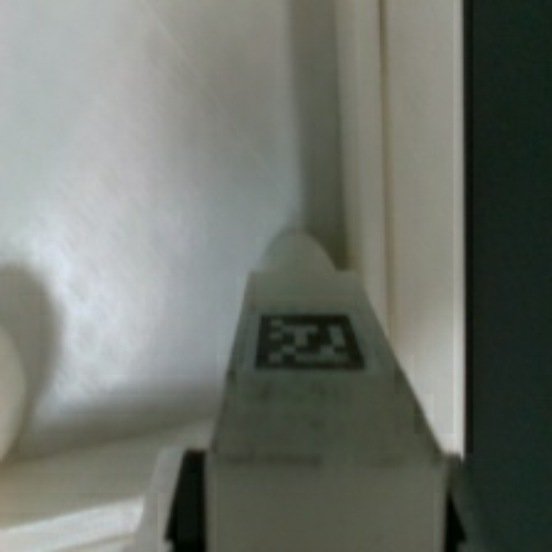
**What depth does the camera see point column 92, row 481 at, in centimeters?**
12.9 centimeters

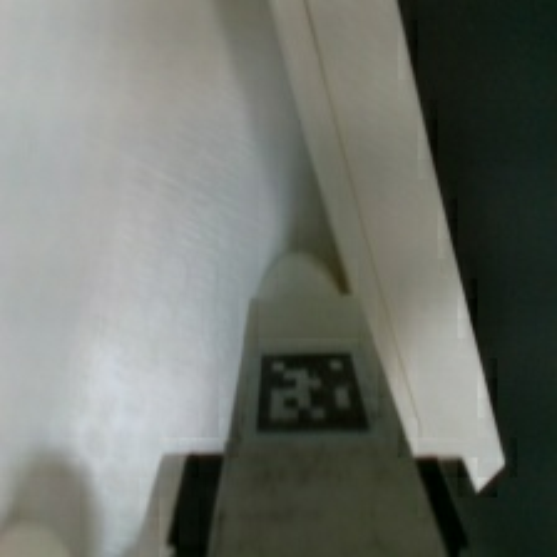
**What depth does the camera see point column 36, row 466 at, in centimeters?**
14.1 centimeters

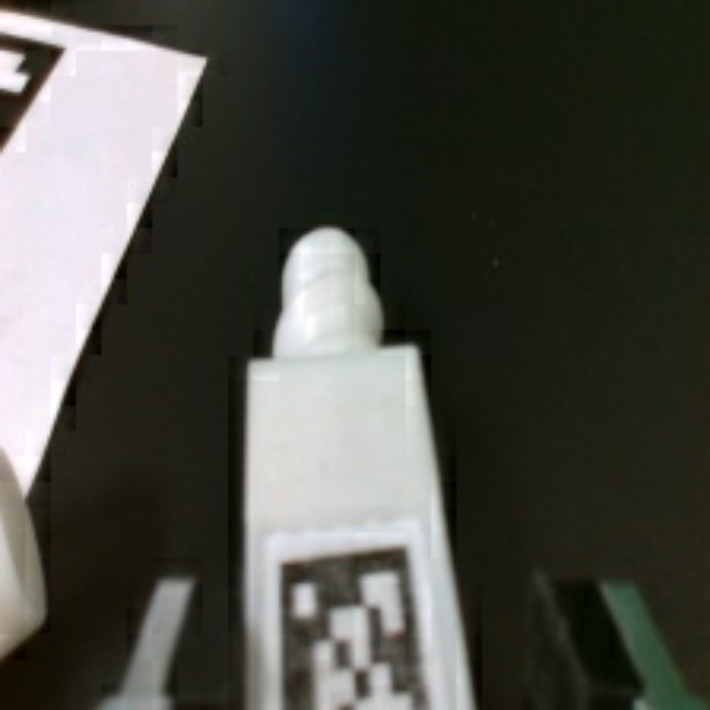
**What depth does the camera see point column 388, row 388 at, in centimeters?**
8.3 centimeters

